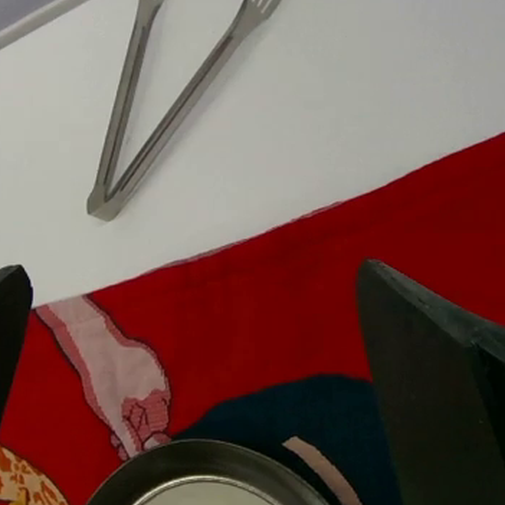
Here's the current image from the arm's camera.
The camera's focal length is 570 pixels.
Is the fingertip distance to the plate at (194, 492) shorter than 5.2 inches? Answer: no
